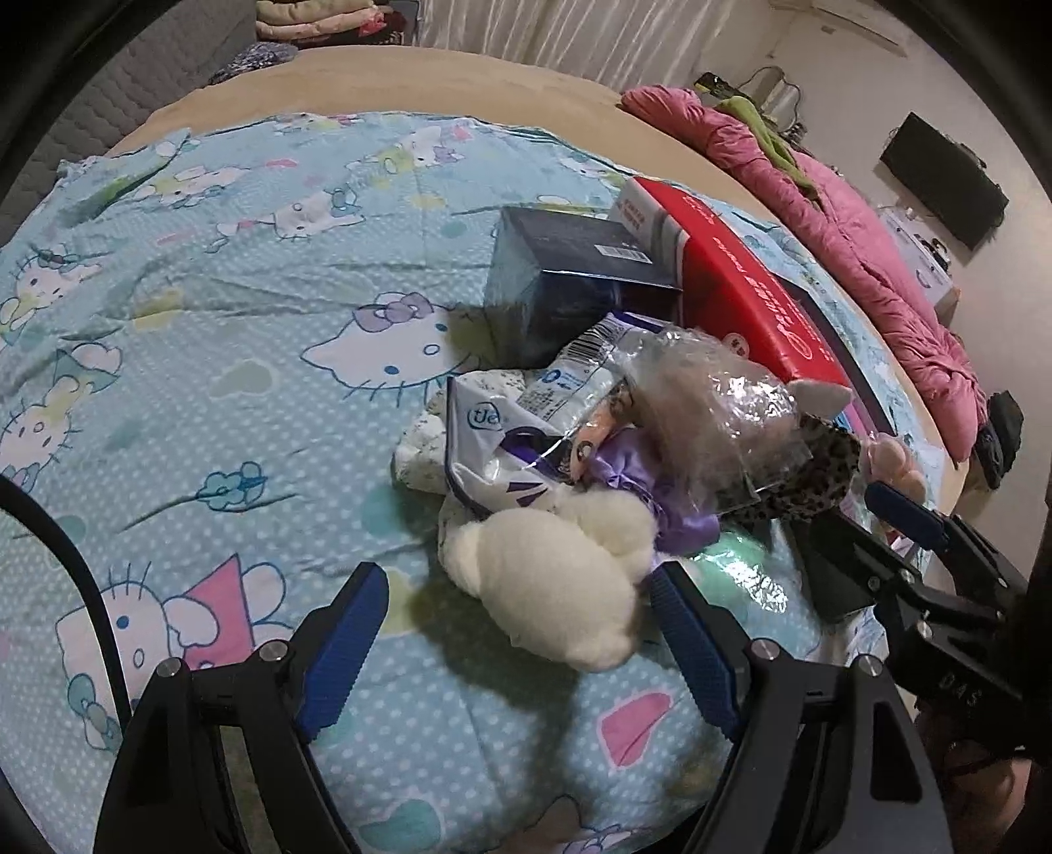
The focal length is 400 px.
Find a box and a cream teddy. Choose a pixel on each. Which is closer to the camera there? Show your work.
Box: at (732, 297), depth: about 15.2 cm
Cream teddy: at (557, 576), depth: about 10.8 cm
Compare the depths: 10.8 < 15.2
Answer: cream teddy
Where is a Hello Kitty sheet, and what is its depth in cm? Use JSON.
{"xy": [231, 318], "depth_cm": 16.0}
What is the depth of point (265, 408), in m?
0.144
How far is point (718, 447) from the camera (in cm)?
11.6
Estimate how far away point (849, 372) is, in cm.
32.7
